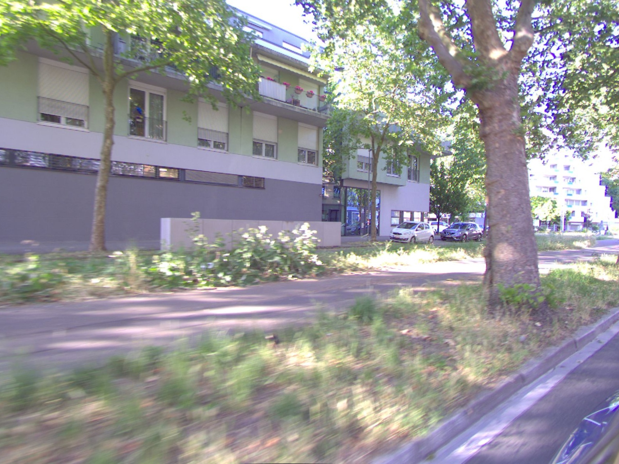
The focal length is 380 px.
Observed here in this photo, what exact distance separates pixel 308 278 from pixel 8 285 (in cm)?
515

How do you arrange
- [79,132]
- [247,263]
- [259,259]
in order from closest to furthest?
[247,263] < [259,259] < [79,132]

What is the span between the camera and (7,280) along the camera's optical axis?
5222mm

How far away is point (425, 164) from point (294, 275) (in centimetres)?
3247

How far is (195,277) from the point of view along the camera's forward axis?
23.2 feet

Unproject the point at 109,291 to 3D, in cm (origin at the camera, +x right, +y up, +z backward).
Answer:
(-308, -89, -578)

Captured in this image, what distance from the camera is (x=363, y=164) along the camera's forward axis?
98.1 feet

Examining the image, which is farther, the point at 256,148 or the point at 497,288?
the point at 256,148

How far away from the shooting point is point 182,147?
2050 centimetres

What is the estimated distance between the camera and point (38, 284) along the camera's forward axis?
5503 millimetres

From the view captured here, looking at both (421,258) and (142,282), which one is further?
(421,258)

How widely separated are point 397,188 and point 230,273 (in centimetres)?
2912

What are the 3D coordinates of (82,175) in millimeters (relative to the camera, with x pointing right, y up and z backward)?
(-10491, 2497, -17169)

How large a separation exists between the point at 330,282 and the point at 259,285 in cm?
149

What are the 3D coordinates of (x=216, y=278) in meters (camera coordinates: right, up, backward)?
(-1.76, -0.84, -7.17)

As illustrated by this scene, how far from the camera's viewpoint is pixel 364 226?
104 feet

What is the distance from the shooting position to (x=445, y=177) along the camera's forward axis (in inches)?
1665

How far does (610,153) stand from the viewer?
135 ft

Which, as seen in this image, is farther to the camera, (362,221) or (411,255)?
(362,221)

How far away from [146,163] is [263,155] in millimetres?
7667

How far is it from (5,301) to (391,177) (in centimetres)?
2984

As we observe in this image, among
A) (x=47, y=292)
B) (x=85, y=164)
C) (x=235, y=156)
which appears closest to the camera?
(x=47, y=292)

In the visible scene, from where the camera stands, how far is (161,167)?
64.7 ft
